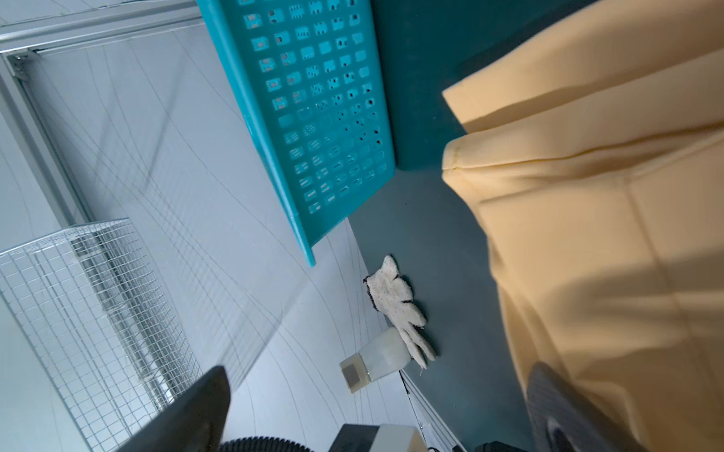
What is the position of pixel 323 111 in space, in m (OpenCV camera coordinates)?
(-0.025, -0.072, 0.200)

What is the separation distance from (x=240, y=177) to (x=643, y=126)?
0.560 m

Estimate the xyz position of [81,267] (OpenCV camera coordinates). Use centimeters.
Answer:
(-41.7, 5.6, 47.8)

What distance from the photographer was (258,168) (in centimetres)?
56.0

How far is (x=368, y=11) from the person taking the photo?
199 millimetres

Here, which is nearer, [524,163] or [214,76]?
[524,163]

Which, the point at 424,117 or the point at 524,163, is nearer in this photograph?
the point at 524,163

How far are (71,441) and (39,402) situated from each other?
0.077 meters

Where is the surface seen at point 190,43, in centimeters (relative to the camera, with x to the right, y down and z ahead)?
(-28.8, -29.1, 51.0)

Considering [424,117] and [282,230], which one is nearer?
[424,117]

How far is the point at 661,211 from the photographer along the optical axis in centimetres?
8.7

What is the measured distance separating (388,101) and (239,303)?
0.474 metres

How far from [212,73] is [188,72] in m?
0.037

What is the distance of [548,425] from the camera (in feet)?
0.272

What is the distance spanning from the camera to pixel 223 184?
547 mm

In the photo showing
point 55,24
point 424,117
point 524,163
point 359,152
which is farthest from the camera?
point 55,24

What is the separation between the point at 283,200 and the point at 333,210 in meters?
0.044

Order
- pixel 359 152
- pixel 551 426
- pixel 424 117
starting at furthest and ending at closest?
pixel 359 152 → pixel 424 117 → pixel 551 426

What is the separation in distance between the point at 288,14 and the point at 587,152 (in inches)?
6.46

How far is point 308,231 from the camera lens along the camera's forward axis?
0.739 feet

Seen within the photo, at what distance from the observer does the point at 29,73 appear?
18.08 inches

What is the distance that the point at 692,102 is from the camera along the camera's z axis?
7.3cm

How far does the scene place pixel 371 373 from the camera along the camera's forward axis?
1.622 ft
